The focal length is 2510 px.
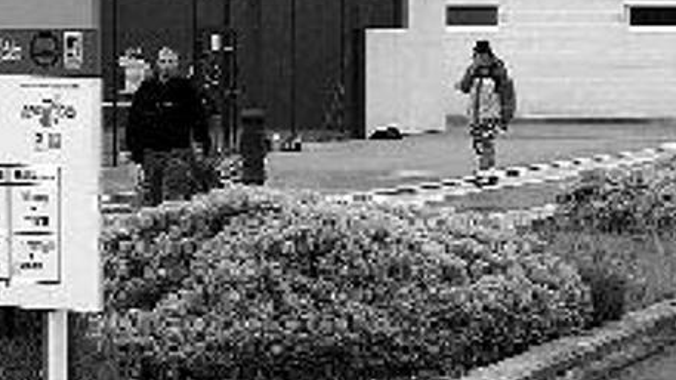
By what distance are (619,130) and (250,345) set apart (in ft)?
146

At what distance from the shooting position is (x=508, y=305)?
1345cm

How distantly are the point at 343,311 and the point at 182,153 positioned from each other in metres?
6.70

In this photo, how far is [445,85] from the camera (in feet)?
194

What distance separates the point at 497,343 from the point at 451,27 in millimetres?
51366

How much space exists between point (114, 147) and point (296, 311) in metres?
22.6

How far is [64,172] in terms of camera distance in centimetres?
921

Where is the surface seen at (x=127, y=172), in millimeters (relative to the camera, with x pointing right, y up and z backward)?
(-2739, 231, -32801)

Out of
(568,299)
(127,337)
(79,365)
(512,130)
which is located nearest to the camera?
(79,365)

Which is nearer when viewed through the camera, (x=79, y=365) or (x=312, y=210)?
(x=79, y=365)

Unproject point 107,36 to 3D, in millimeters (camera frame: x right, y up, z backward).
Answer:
(-4065, 2711, -44328)

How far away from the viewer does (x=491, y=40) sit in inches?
2520

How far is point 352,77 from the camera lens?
153 ft

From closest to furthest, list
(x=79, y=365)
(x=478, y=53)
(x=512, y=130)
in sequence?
(x=79, y=365)
(x=478, y=53)
(x=512, y=130)

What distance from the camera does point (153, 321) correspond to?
41.2ft

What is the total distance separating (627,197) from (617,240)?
6.08ft

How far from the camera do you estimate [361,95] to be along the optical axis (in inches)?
1836

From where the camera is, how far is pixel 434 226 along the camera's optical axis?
46.4ft

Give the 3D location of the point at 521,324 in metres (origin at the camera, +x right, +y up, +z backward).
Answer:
(1.00, -0.73, -13.64)

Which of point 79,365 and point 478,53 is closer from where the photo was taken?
point 79,365

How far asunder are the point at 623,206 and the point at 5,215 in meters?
14.1

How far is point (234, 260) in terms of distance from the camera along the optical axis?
1296cm
